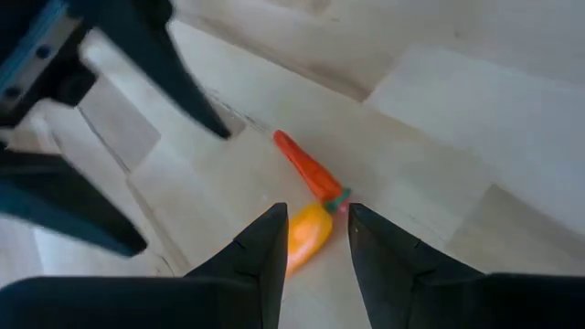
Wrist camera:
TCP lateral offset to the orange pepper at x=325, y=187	4 millimetres right
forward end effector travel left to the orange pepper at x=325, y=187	23 millimetres
